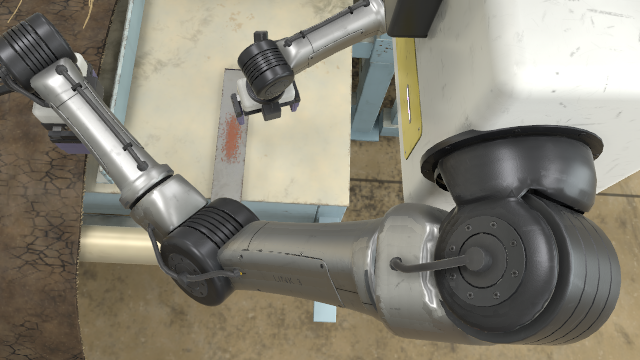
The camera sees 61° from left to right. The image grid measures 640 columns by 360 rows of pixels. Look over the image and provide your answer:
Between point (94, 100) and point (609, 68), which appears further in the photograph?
point (94, 100)

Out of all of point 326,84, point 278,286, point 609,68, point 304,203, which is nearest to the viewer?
point 609,68

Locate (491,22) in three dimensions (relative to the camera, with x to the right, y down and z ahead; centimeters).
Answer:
(10.4, -9.6, 33.2)

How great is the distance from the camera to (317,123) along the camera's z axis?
115.9 cm

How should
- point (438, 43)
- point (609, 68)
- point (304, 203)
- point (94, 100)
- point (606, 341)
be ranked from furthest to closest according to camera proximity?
point (606, 341)
point (304, 203)
point (94, 100)
point (438, 43)
point (609, 68)

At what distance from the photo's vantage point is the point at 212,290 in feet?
1.993

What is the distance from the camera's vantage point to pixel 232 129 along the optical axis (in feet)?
3.717

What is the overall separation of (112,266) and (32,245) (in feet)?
2.717

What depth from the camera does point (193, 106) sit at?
1151 mm

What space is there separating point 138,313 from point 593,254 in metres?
1.666

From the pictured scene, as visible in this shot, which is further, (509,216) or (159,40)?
(159,40)

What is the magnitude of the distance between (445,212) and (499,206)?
3.56 inches

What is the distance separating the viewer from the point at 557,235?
33.9 centimetres

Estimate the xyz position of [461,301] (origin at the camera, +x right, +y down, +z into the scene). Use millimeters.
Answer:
(95, 81, 366)

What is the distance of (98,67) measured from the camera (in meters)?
1.087

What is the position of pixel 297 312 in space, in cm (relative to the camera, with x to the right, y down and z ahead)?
(-7.5, 44.1, 181.9)

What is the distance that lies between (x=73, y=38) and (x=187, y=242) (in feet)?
2.351

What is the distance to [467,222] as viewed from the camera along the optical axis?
1.219 feet

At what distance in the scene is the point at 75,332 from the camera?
1.063 meters

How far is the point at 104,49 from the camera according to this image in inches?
43.76

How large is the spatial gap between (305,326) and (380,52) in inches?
35.93

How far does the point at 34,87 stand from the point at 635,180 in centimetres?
209.6

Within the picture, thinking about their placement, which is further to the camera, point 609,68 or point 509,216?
point 509,216
